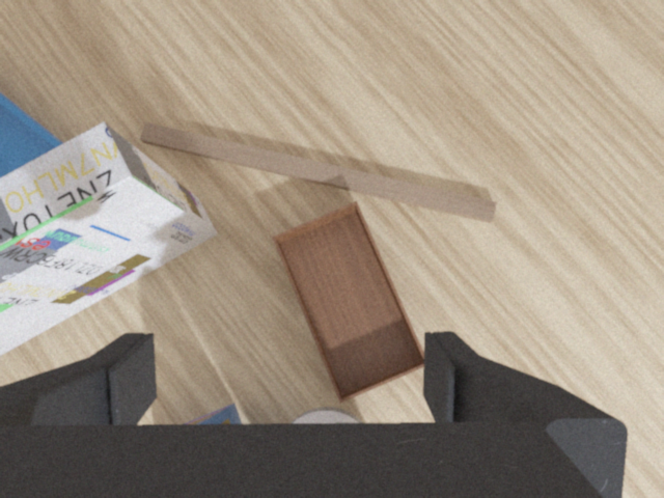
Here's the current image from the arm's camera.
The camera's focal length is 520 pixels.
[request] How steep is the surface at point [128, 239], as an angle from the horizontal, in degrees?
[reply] 90°
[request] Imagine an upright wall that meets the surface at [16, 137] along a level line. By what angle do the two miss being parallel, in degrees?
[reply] 90°
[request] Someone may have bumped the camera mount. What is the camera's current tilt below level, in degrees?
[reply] 81°
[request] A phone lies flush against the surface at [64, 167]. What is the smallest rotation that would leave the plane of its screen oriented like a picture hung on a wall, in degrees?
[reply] 90°
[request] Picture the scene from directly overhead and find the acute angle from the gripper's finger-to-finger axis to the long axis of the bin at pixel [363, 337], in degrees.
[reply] 67°
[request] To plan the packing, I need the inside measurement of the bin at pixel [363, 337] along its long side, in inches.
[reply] 3.7 in
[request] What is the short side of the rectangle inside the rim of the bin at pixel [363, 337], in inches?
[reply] 1.9 in
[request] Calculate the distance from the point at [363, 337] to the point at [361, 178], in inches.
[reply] 3.7 in
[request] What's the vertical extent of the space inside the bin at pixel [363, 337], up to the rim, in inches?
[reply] 0.7 in
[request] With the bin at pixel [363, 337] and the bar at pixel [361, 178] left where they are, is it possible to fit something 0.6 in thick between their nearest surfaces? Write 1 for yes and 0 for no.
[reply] 0
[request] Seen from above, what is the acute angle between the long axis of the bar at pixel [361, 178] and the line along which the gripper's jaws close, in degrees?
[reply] 14°
